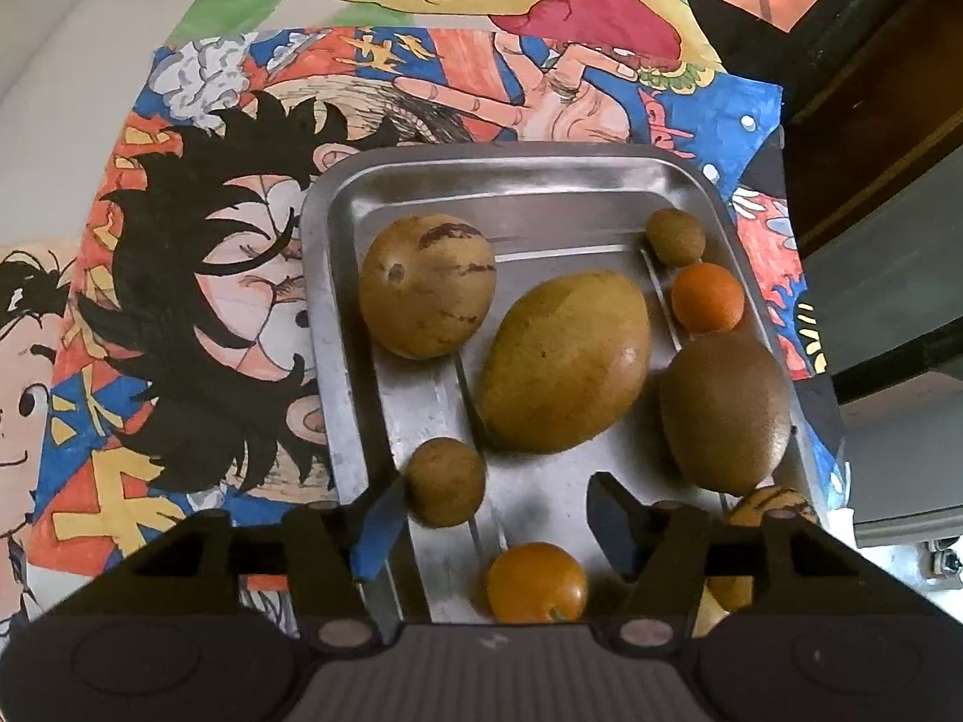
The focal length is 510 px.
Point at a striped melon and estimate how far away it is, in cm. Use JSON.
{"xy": [426, 285], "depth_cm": 15.7}
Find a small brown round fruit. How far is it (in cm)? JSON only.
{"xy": [444, 481], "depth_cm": 15.4}
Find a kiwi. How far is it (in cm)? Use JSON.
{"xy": [727, 412], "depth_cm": 16.8}
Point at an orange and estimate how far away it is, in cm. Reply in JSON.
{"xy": [536, 581], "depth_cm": 14.3}
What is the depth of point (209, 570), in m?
0.071
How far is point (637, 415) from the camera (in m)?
0.203
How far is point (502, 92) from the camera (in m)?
0.231
